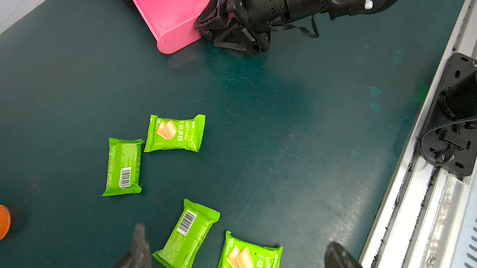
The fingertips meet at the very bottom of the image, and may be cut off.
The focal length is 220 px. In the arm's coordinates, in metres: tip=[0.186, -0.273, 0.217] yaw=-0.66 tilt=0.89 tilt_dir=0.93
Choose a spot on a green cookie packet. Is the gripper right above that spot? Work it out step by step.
Green cookie packet: pixel (177, 255)
Spot straight below the gripper: (243, 241)
Gap right in the image ~ -0.079 m
Gap up in the image ~ -0.014 m
Image right, in the arm's axes = (cos(yaw), sin(yaw)) = (cos(-0.66), sin(-0.66)) = (0.790, -0.613)
Image up, in the arm's axes = (-sin(yaw), cos(yaw)) = (0.613, 0.790)
Move = gap right * image right + gap up * image up = -0.079 * (0.790, -0.613) + (-0.014) * (0.613, 0.790) = (-0.071, 0.037) m
Goal = tip + move = (0.186, -0.273) + (-0.071, 0.037) = (0.115, -0.236) m
Distance to move = sqrt((-0.071)**2 + 0.037**2) = 0.080 m
Lined up (within 0.02 m)? 0.080 >= 0.02, so no
